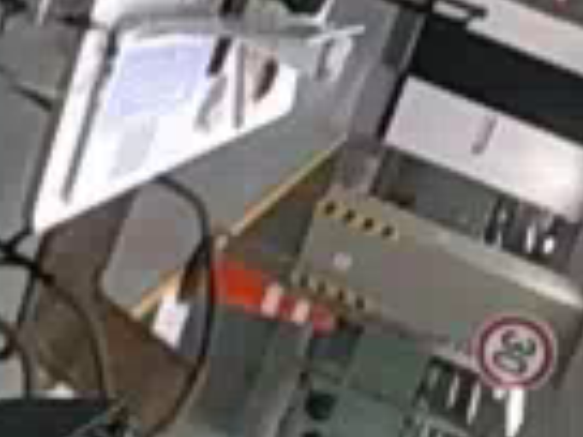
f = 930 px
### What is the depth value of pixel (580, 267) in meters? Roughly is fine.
8.4

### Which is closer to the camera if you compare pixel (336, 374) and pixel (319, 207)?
pixel (319, 207)

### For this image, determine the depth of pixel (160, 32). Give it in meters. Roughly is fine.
1.2

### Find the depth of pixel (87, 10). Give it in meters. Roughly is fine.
1.1

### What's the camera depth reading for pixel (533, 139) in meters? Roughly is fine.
9.4

